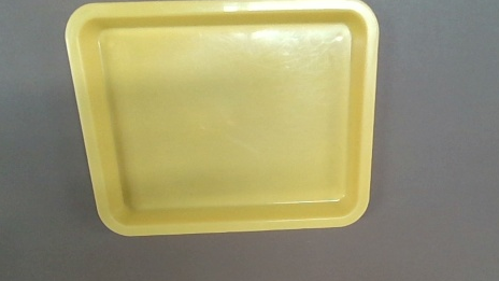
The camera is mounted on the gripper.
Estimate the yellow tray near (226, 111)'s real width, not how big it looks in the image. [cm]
32.8cm.
